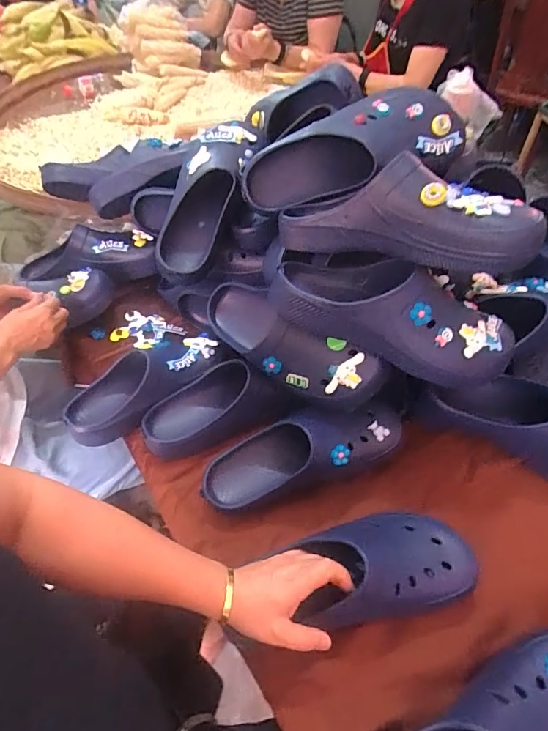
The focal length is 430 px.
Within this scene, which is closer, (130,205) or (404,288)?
(404,288)

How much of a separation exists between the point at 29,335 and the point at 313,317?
450mm

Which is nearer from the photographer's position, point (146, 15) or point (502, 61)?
point (146, 15)

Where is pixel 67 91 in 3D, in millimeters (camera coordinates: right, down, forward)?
(-797, -1053, 1673)

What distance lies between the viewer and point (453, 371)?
1.667 ft

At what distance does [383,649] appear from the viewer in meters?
0.479

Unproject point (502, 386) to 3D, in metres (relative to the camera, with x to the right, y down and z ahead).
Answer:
(0.320, 0.029, 0.608)

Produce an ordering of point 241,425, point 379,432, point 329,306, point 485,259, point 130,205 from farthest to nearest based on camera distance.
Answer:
point 130,205 → point 241,425 → point 379,432 → point 329,306 → point 485,259

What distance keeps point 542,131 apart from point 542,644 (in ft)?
8.647

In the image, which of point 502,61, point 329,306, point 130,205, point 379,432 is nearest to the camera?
point 329,306

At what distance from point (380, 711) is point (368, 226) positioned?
514 mm

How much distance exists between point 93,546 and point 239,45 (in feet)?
5.794

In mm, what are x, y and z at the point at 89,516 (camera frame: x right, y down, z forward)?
(-168, 137, 397)

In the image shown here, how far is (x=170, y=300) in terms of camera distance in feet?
2.832

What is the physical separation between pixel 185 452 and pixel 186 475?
0.038m

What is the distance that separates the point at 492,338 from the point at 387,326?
0.428 feet

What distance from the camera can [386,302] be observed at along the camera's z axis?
1.579 ft

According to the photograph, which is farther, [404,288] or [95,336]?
[95,336]

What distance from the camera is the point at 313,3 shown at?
1638mm

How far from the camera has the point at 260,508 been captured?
1.947 ft

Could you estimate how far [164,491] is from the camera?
603 millimetres

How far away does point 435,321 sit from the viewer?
1.615 feet

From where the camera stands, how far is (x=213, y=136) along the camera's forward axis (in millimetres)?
736
